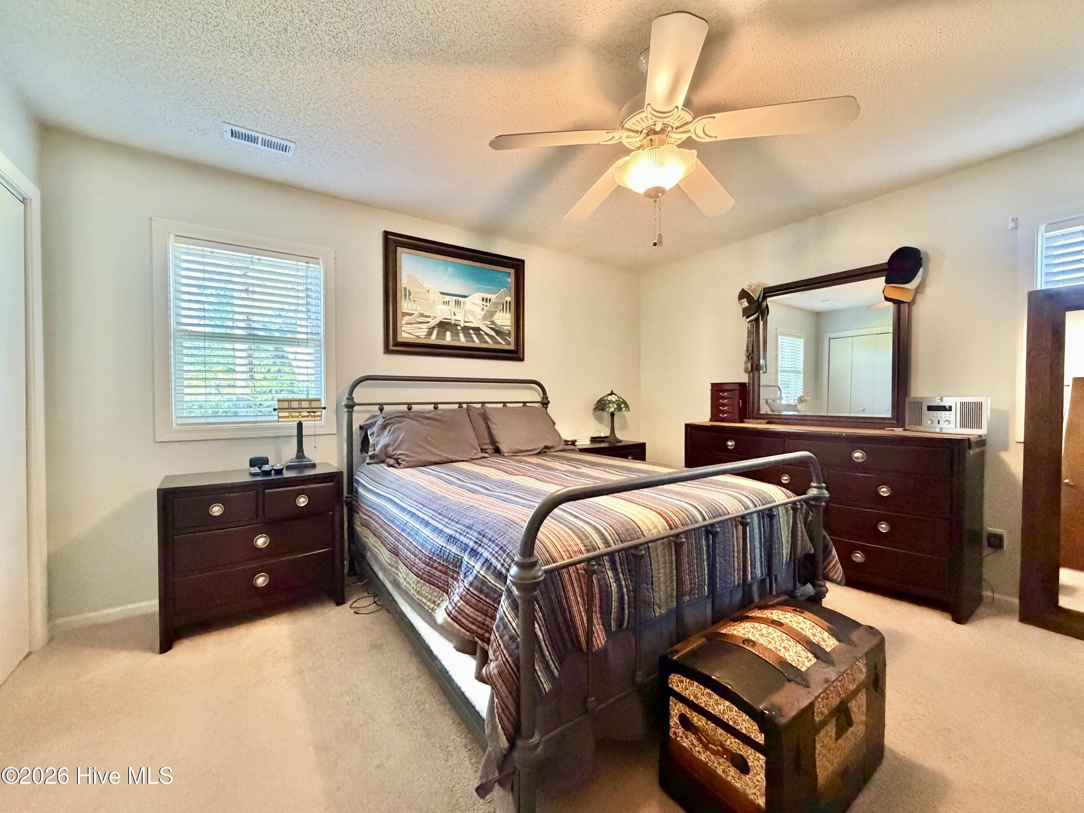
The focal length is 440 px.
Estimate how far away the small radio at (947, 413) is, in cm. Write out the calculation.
Edges: (906, 412), (988, 415)
Real size ~ 47.3 cm
Size in the image = sqrt((988 - 906)**2 + (415 - 412)**2) = 82 px
Distance = focal length * real size / size in the image = 440 * 47.3 / 82 = 253.8 cm
